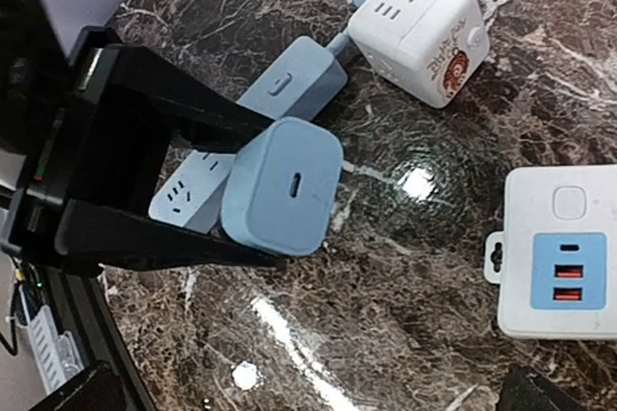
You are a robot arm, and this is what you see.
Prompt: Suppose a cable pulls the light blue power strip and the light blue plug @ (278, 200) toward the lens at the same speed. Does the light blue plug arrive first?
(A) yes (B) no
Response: A

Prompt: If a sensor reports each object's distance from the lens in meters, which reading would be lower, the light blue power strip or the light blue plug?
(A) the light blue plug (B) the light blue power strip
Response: A

